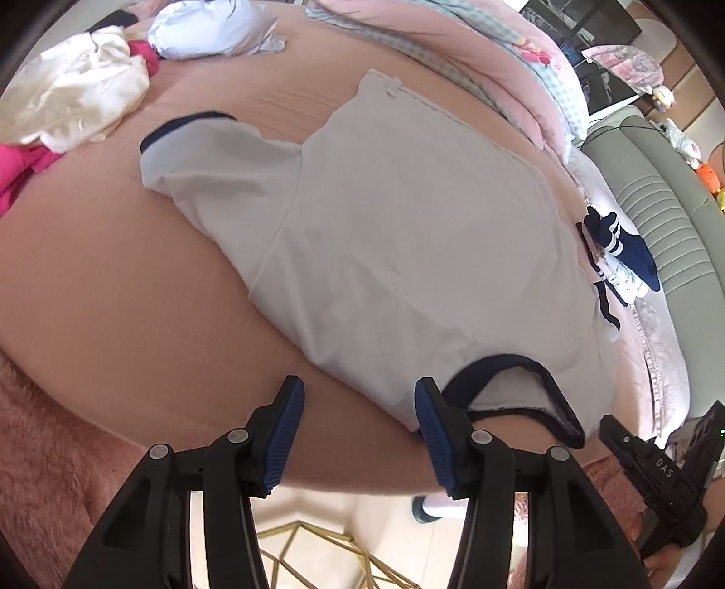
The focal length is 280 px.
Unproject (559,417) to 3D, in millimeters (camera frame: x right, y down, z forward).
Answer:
(162, 87, 170)

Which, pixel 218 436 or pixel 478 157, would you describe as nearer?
pixel 218 436

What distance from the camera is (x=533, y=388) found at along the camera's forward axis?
17.2cm

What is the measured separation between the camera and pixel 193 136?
0.399 ft

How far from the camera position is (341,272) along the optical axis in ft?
0.476

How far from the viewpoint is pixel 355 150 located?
0.650 ft

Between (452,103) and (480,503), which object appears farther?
(452,103)

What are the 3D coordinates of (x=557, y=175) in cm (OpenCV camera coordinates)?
(53.6, -36.3, 54.3)

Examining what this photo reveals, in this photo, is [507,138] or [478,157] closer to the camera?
[478,157]

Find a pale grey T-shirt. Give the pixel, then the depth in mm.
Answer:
[408,226], 181 mm

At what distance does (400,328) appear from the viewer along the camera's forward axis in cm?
14.6

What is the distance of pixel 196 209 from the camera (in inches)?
5.02

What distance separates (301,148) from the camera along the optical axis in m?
0.171

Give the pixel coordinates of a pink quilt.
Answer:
[498,59]

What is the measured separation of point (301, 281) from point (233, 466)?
9.2cm

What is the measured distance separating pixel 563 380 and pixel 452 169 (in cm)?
23.4

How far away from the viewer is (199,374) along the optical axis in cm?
10.3

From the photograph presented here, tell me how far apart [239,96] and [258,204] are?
0.163 meters

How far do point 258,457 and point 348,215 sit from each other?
13.9 cm
